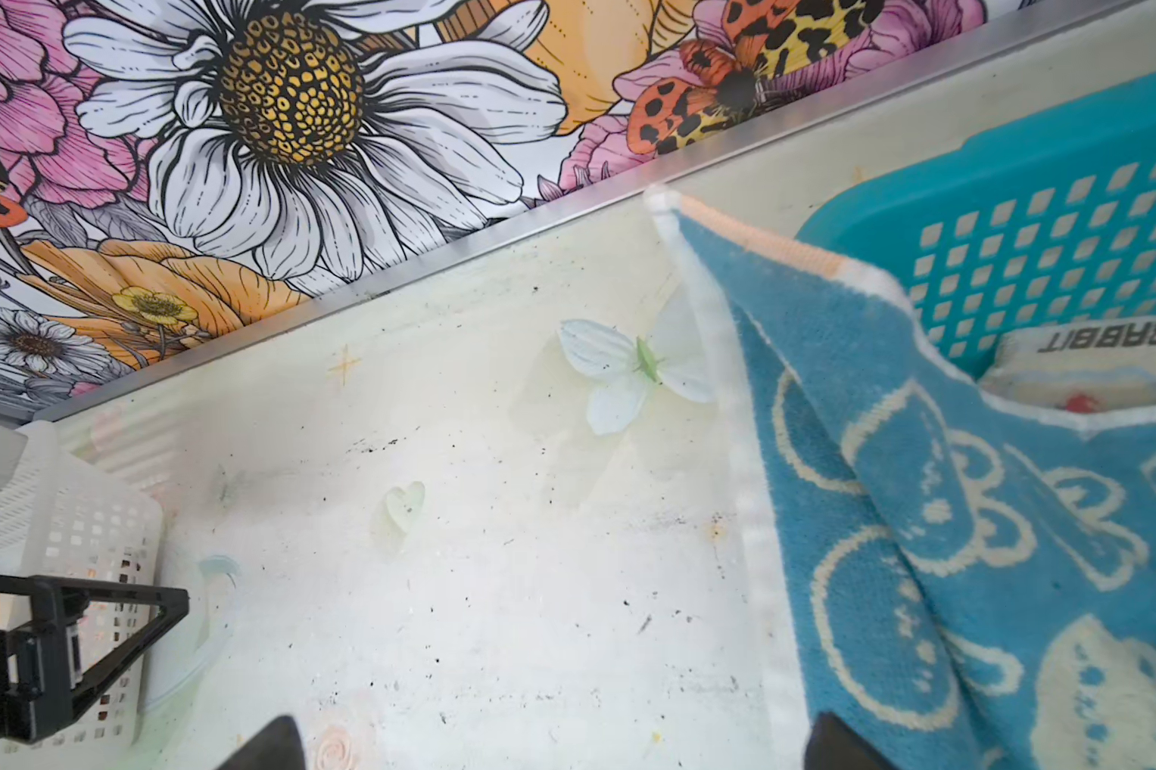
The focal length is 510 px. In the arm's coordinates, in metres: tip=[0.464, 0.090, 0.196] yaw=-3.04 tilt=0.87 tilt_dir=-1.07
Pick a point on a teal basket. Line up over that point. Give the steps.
Teal basket: at (1114, 207)
Where the gripper would land: (699, 671)
Offset right in the image: about 0.162 m
Offset up in the image: about 0.146 m
Image right, in the arm's axes = (cos(yaw), sin(yaw)) = (cos(-3.04), sin(-3.04)) = (-0.995, -0.101)
Image up, in the arm's axes = (-sin(yaw), cos(yaw)) = (0.101, -0.995)
Move = offset right * image right + offset up * image up = 0.162 * (-0.995, -0.101) + 0.146 * (0.101, -0.995) = (-0.146, -0.162) m
Goal = tip + move = (0.464, 0.090) + (-0.146, -0.162) = (0.318, -0.072) m
Length of the move = sqrt((-0.146)^2 + (-0.162)^2) = 0.218 m
Already lined up (within 0.02 m)? 0.218 >= 0.02, so no
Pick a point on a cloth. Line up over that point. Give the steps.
Cloth: at (1033, 569)
Where the gripper would land: (699, 671)
Offset right in the image: about 0.109 m
Offset up in the image: about 0.034 m
Image right, in the arm's axes = (cos(yaw), sin(yaw)) = (cos(-3.04), sin(-3.04)) = (-0.995, -0.101)
Image up, in the arm's axes = (-sin(yaw), cos(yaw)) = (0.101, -0.995)
Move = offset right * image right + offset up * image up = 0.109 * (-0.995, -0.101) + 0.034 * (0.101, -0.995) = (-0.105, -0.045) m
Goal = tip + move = (0.464, 0.090) + (-0.105, -0.045) = (0.359, 0.045) m
Length of the move = sqrt((-0.105)^2 + (-0.045)^2) = 0.114 m
Already lined up (within 0.02 m)? 0.114 >= 0.02, so no
